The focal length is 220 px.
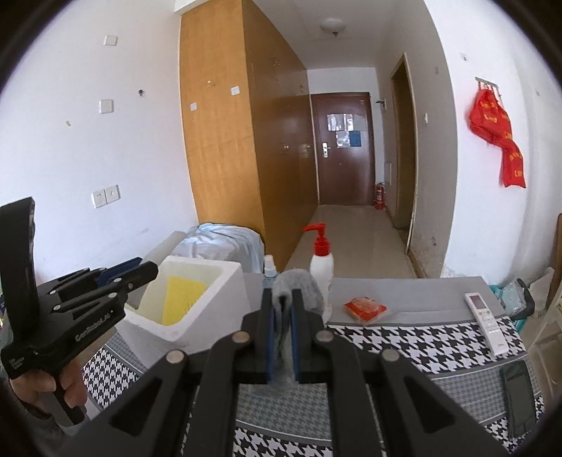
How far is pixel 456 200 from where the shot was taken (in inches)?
37.27

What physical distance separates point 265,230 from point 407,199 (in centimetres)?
193.2

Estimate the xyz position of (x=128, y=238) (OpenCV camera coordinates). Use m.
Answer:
(-0.907, -0.002, 1.049)

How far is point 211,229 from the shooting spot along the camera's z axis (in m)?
1.583

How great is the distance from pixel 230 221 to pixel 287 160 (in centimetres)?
85.8

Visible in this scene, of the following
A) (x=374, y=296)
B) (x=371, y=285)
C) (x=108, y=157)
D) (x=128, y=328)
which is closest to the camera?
(x=128, y=328)

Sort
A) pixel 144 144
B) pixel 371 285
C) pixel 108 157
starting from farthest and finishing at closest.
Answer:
pixel 144 144 → pixel 108 157 → pixel 371 285

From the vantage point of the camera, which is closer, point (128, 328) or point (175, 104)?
point (128, 328)

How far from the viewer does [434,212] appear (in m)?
1.292

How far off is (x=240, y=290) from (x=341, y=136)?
143.67 inches

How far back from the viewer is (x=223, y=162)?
4.645 ft

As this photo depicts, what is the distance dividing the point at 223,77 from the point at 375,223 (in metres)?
2.569

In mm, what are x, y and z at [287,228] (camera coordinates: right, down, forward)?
(64, -106, 2105)

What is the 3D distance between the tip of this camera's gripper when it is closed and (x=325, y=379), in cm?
7.0

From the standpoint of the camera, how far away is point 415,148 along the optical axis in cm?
158.1

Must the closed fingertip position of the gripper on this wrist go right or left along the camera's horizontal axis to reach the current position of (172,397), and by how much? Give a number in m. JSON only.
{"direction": "left", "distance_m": 0.032}

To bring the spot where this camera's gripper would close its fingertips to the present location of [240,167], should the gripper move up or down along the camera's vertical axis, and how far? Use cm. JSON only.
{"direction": "up", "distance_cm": 52.7}

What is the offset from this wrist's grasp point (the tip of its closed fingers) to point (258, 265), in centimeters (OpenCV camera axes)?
(-16.0, 14.9, 135.4)

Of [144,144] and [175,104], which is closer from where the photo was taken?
[144,144]

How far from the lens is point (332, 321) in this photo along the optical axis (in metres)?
0.402

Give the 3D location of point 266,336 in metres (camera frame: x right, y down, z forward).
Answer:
(-0.006, 0.036, 0.075)

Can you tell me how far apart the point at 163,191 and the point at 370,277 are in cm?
176.6

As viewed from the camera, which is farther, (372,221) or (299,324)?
(372,221)

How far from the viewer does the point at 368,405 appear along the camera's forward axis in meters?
0.041

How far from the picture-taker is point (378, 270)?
181.4 cm

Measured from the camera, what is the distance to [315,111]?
3226 mm

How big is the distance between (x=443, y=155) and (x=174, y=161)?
6.140 ft
